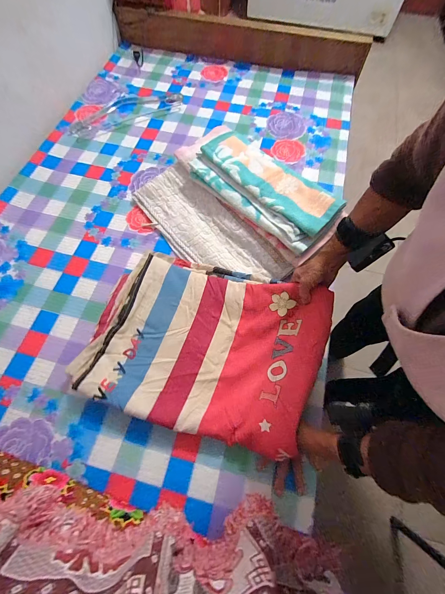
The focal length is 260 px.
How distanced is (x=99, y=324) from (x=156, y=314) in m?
0.140

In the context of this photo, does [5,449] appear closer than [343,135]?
Yes

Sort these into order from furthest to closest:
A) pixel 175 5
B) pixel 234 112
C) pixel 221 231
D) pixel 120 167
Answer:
pixel 175 5 → pixel 234 112 → pixel 120 167 → pixel 221 231

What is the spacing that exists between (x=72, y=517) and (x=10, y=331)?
45.0cm

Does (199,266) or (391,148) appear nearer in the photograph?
(199,266)

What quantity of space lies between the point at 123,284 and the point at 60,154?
549 mm

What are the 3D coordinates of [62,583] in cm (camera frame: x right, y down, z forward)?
(-16.4, 29.3, 26.2)

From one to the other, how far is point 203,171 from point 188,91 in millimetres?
514

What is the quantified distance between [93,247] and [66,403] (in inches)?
15.65

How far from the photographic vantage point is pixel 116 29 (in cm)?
103.9

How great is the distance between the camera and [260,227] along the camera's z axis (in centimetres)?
65.3

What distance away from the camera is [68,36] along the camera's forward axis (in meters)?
0.960

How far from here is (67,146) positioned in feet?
2.774

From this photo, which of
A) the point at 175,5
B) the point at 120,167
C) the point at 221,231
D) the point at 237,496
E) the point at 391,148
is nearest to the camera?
the point at 237,496

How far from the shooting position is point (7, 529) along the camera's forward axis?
0.924 ft

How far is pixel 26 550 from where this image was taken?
293 mm

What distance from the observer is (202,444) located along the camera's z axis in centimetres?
53.1

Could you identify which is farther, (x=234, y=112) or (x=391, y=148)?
(x=391, y=148)

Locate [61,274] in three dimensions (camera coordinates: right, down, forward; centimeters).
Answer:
(-42.4, -6.0, 67.2)

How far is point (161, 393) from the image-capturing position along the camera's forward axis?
52.8 cm

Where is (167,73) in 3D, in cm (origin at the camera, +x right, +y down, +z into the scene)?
(-22.0, -88.9, 101.7)

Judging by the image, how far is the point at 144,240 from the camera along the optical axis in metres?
0.722

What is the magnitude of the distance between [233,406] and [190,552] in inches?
8.69
